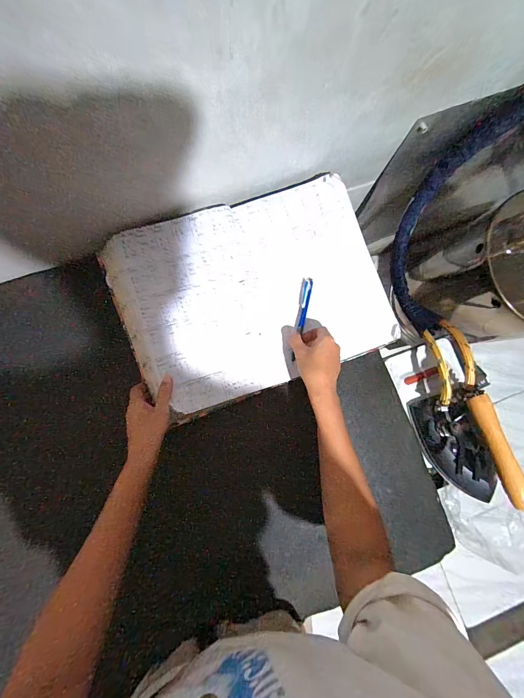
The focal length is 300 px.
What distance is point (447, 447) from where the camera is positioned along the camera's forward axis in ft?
1.716

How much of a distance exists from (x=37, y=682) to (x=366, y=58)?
72.8 centimetres

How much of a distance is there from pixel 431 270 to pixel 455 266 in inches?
3.54

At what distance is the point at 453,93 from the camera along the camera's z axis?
0.456 meters

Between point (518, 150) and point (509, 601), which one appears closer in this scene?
point (518, 150)

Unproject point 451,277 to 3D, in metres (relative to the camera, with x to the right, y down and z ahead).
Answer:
(0.676, -0.256, 1.064)

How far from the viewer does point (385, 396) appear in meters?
0.517

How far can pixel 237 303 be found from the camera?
486 millimetres

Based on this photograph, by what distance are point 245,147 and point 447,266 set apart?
3.075 feet

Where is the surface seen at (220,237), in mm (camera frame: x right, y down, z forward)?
(-68, -181, 483)

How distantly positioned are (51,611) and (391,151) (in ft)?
2.686

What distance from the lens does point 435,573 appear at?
1289 millimetres

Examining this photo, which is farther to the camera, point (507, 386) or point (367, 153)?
point (507, 386)

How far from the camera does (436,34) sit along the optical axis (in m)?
0.350

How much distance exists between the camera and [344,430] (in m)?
0.408

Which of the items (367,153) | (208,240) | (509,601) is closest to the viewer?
(208,240)

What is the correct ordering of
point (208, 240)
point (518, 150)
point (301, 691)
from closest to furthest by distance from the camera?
point (301, 691) → point (208, 240) → point (518, 150)

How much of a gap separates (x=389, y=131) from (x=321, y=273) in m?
0.259

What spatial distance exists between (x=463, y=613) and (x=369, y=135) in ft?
5.804

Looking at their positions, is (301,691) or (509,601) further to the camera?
(509,601)

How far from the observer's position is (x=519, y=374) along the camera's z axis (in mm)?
1353

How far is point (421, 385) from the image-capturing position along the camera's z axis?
57.6 cm

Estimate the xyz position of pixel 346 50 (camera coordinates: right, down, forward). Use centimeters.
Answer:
(9.4, -33.3, 33.3)
